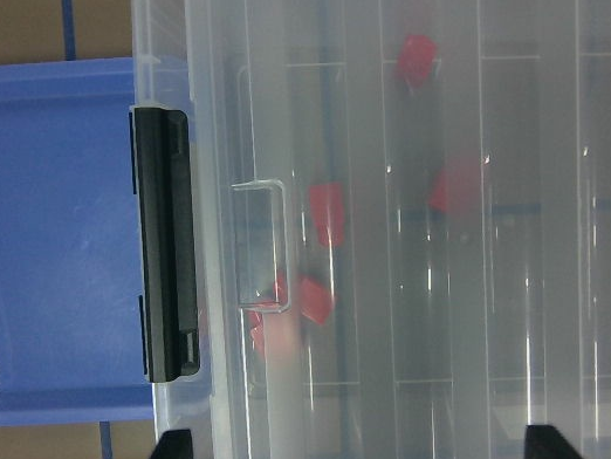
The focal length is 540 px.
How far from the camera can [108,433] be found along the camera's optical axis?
53.5 centimetres

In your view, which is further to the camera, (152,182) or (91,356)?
(91,356)

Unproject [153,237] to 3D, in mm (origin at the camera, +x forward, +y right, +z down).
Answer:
(342, -95, 5)

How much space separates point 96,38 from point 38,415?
0.360 meters

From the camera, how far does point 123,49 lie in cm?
51.3

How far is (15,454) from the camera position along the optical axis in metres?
0.540

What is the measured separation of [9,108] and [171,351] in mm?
324

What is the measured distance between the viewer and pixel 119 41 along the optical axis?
1.685 ft

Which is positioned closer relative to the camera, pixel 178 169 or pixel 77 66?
pixel 178 169

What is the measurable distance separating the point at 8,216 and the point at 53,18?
0.191 m

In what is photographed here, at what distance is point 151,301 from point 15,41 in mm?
331

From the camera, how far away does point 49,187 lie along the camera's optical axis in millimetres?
523

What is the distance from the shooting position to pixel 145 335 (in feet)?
1.138

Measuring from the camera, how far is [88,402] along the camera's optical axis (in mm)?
521

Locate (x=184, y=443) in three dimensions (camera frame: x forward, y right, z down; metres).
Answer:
(0.136, -0.031, 0.054)

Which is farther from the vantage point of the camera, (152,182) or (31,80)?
(31,80)

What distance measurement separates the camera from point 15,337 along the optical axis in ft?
1.747

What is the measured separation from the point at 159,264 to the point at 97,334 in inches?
9.09

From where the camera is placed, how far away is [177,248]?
1.147 ft

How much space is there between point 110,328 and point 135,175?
239 millimetres

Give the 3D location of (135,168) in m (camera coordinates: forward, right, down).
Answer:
(0.345, -0.107, -0.039)
